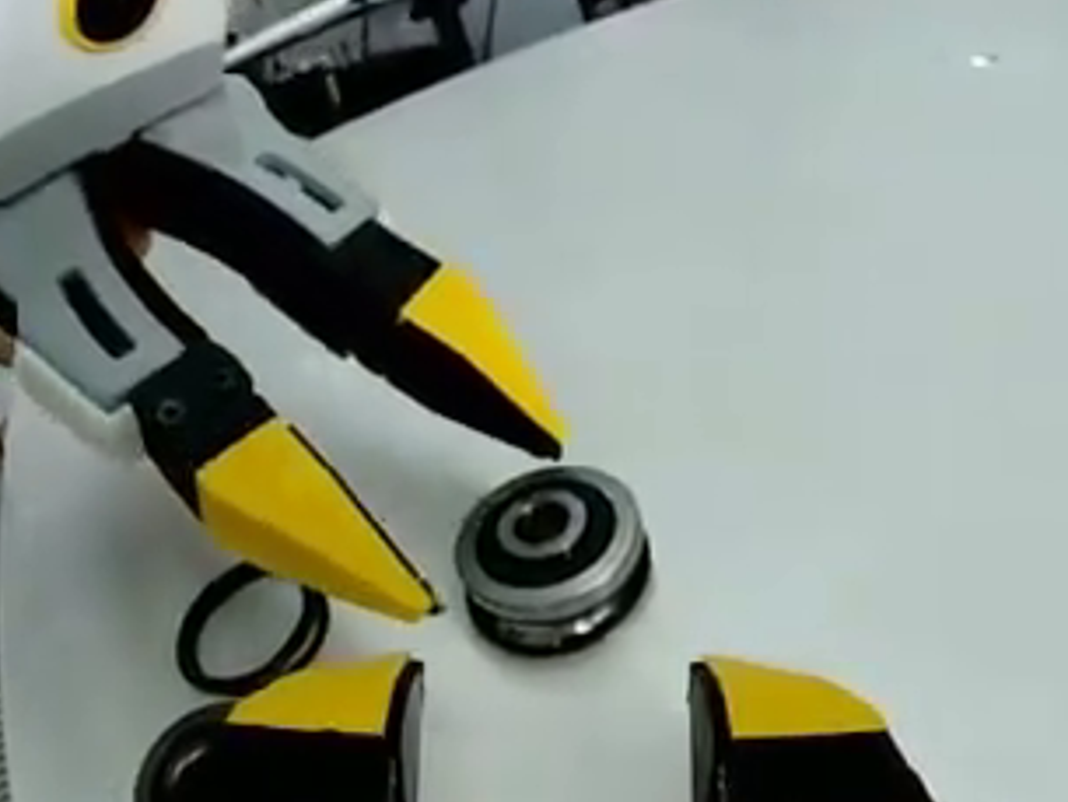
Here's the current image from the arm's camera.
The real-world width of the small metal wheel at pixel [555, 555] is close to 1.6in.
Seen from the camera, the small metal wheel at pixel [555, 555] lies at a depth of 5.8in.
